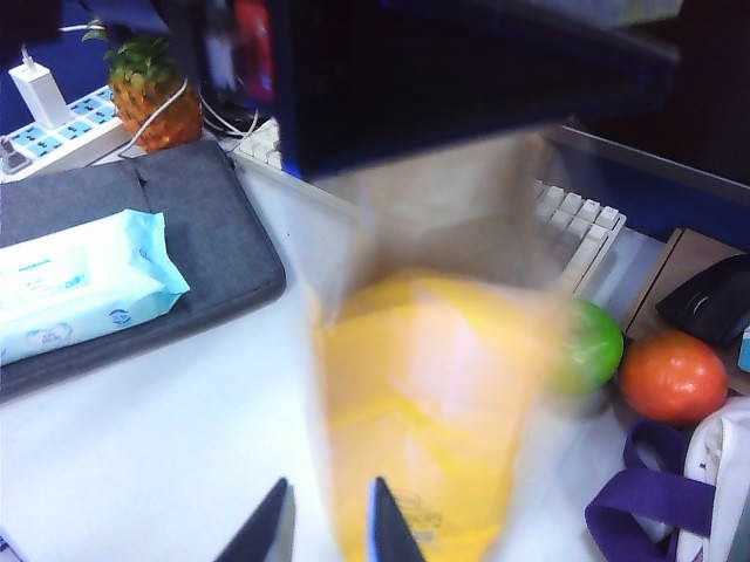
what's the side-to-side gap from the fingers to the green fruit seen at column 591, row 344
A) 0.17 m right B) 0.17 m left
A

what's the side-to-side gap from the fingers to the orange fruit seen at column 674, row 374
A) 0.22 m right B) 0.22 m left
A

How deep is the green fruit seen at column 591, row 344 relative to the fingertips, in the gripper's pointing direction?
A) 0.14 m B) 0.28 m C) 0.56 m
B

